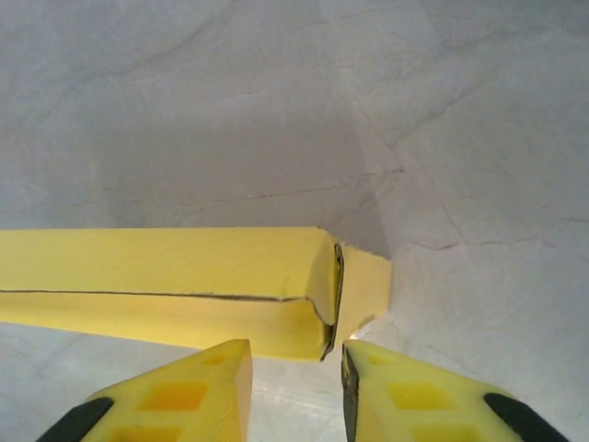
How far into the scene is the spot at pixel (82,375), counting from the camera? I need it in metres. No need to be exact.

I'd estimate 0.31 metres.

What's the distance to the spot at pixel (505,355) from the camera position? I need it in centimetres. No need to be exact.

Approximately 20 centimetres.

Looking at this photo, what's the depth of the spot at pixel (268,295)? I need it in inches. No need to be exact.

Approximately 3 inches.

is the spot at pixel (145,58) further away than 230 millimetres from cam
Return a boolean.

True

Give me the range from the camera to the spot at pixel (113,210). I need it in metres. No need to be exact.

0.31 metres.

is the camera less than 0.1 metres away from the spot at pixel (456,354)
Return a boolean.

False

